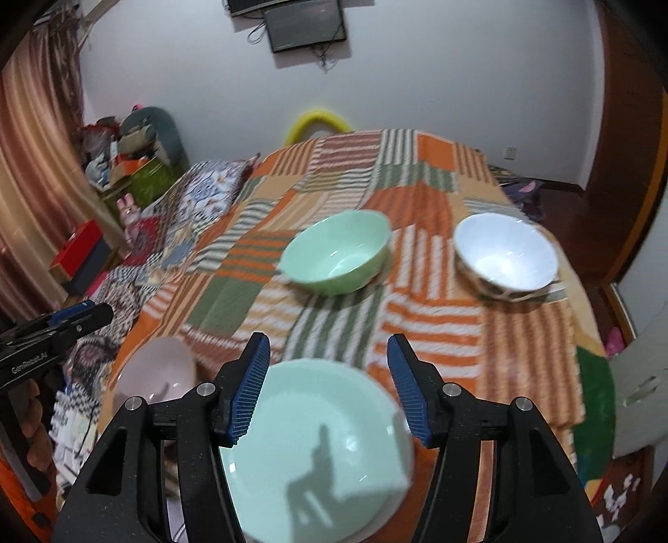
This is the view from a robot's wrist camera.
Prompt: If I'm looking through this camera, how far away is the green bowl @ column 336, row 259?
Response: Roughly 14.4 inches

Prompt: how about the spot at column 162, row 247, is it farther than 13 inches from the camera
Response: Yes

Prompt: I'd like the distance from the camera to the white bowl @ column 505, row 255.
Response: Roughly 11.8 inches

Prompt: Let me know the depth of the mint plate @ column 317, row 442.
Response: Roughly 7.9 inches

